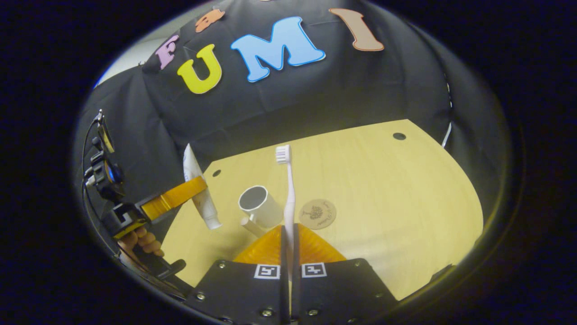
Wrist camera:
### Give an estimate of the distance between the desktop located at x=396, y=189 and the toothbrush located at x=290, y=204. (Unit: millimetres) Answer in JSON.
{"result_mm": 308}

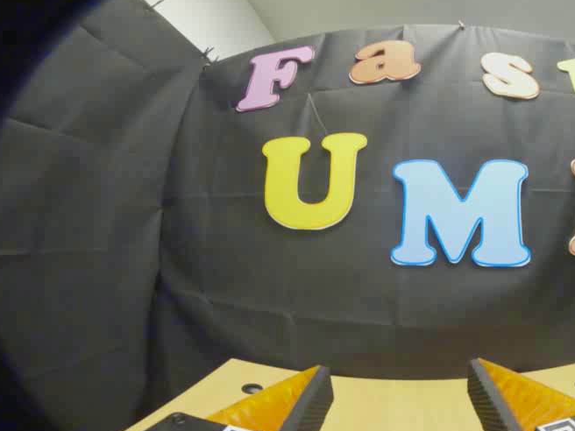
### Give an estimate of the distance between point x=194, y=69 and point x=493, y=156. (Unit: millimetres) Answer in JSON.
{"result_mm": 1011}

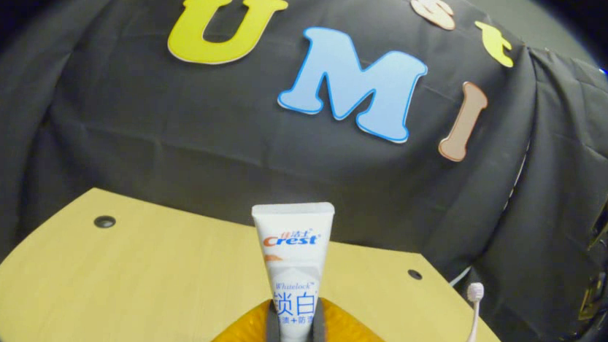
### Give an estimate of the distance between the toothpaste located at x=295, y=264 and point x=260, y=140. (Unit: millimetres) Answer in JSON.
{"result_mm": 561}

